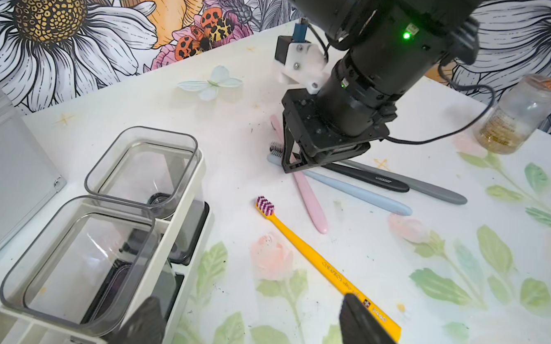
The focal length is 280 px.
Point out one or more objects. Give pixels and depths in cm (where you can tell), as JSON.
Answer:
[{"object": "pink toothbrush", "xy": [311, 204], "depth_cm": 34.5}, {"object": "toothbrush holder", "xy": [185, 211], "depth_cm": 22.5}, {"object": "clear jar", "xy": [516, 113]}, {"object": "yellow toothbrush", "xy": [319, 259], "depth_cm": 29.5}]

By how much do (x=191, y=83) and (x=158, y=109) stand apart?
89 mm

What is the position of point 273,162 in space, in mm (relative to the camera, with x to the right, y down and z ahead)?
(-5, -14, 386)

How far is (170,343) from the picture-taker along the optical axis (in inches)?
9.55

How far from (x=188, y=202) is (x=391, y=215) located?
242 mm

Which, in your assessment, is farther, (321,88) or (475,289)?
(475,289)

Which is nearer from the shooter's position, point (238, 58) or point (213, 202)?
point (213, 202)

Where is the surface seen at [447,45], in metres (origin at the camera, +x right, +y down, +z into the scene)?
(0.112, -0.079, 0.189)

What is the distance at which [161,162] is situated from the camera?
273 mm

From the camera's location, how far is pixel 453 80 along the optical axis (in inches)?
23.05

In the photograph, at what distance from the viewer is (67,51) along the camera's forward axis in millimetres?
425

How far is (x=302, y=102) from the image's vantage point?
264mm

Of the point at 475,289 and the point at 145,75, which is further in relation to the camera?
the point at 145,75

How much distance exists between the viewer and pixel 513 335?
0.272m

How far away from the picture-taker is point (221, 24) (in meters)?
0.597

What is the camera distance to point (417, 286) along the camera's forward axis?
0.293 m

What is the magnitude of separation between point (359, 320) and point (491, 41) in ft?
1.983

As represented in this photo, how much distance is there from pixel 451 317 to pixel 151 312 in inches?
11.35
